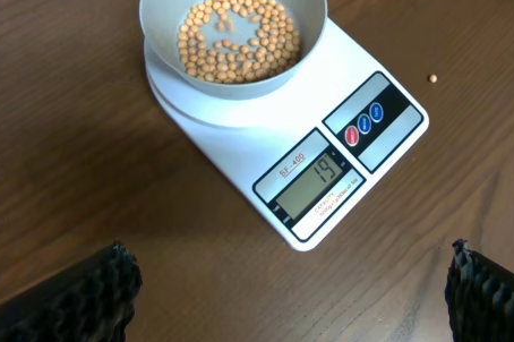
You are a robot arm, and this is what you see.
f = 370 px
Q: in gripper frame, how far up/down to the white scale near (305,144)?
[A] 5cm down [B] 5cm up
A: [A]
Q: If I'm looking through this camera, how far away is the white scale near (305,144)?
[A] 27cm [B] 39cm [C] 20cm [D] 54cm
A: [A]
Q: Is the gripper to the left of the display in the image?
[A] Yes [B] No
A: [A]
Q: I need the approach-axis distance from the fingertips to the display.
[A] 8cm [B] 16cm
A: [B]
